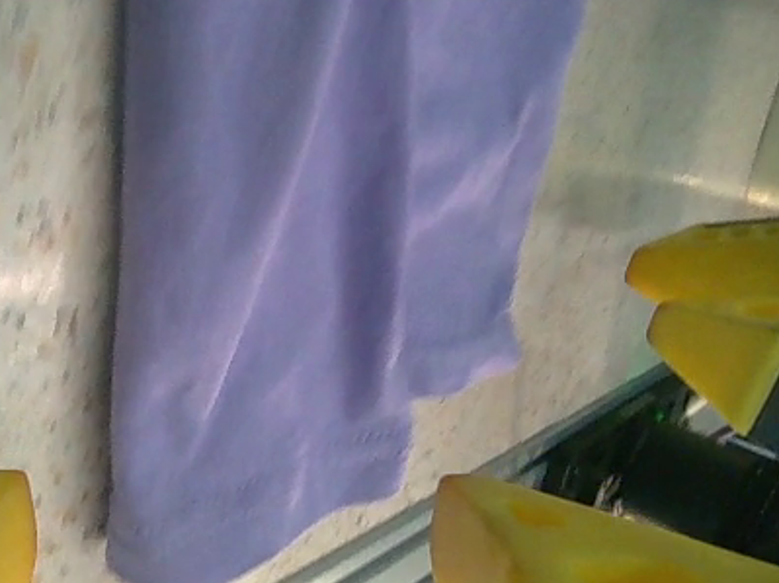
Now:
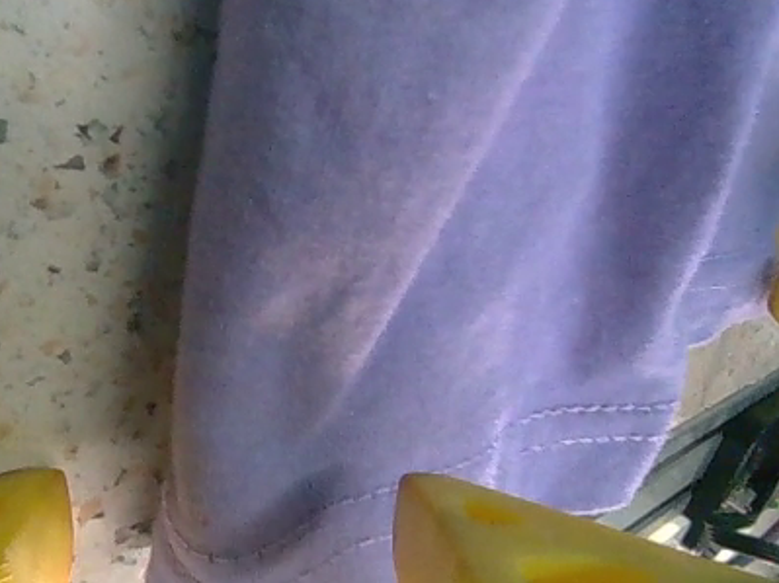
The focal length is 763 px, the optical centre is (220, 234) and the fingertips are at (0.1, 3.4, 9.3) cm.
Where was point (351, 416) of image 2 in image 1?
[206, 441]
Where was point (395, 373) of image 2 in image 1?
[231, 420]
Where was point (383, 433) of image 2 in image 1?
[226, 452]
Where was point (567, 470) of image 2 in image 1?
[353, 480]
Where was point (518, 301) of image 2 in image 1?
[303, 374]
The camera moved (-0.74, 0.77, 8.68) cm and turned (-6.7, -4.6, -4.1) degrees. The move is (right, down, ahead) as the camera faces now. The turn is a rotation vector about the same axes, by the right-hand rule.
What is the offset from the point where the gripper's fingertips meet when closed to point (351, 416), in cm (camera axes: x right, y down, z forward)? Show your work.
Same point in image 1: (206, 441)
Lens distortion: small
With the camera's turn undone = (206, 441) rotated by (6.7, 4.6, 4.1) degrees = (256, 349)
Shift in x = 256 − 351 = -95 px
Pixels from centre = 256 − 220 = 36 px
Depth = (focal length × move right − pixels from centre × move ahead) ÷ shift = (763 × (-0.74) − 36 × 8.68) ÷ (-95) = (-564.62 − 312.48) ÷ (-95) = -877.1 ÷ (-95) = 9.2 cm
Right of the camera = (x − centre x) × depth ÷ focal length = (351 − 220) × 9.2 ÷ 763 = 1.6 cm
Down from the camera = (y − centre y) × depth ÷ focal length = (416 − 234) × 9.2 ÷ 763 = 2.2 cm
Offset = (right, down, depth) − fingertips = (1.6, 2.2, 9.2) − (0.1, 3.4, 9.3) = (1.5, -1.2, -0.1) cm
Is that point where the fingertips would close? maybe
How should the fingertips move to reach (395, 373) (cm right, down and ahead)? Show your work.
Same point in image 1: (231, 420)
Lens distortion: small
With the camera's turn undone = (231, 420) rotated by (6.7, 4.6, 4.1) degrees = (282, 331)
Shift in x = 282 − 395 = -113 px
Pixels from centre = 282 − 220 = 62 px
Depth = (focal length × move right − pixels from centre × move ahead) ÷ shift = (763 × (-0.74) − 62 × 8.68) ÷ (-113) = (-564.62 − 538.16) ÷ (-113) = -1102.78 ÷ (-113) = 9.8 cm
Right of the camera = (x − centre x) × depth ÷ focal length = (395 − 220) × 9.8 ÷ 763 = 2.2 cm
Down from the camera = (y − centre y) × depth ÷ focal length = (373 − 234) × 9.8 ÷ 763 = 1.8 cm
Offset = (right, down, depth) − fingertips = (2.2, 1.8, 9.8) − (0.1, 3.4, 9.3) = (2.1, -1.6, 0.5) cm
Is that point where the fingertips would close? maybe
